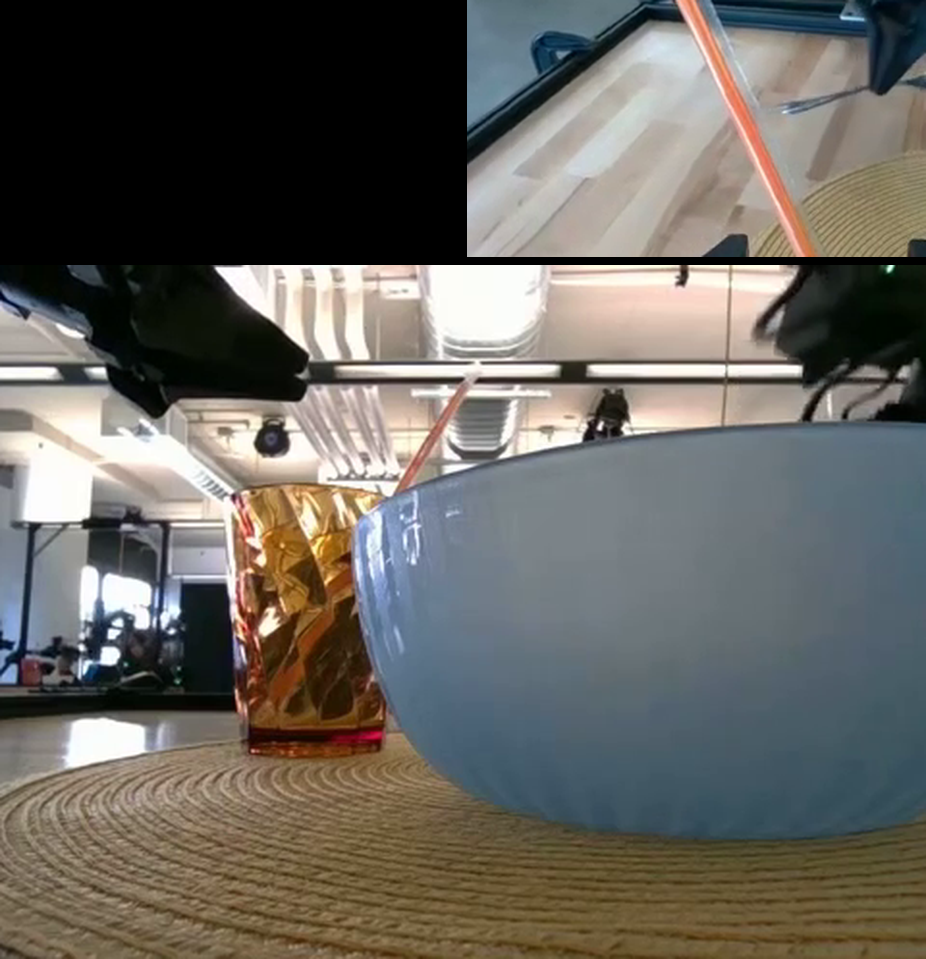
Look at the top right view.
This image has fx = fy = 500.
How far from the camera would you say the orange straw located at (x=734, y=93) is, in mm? Depth: 206mm.
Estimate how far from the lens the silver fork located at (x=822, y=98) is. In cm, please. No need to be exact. Maybe 59cm.
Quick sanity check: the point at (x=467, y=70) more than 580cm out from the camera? No
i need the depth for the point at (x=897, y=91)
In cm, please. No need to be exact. Its depth is about 58cm.
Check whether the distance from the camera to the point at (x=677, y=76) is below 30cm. No
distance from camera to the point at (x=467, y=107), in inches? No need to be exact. Depth: 118in.
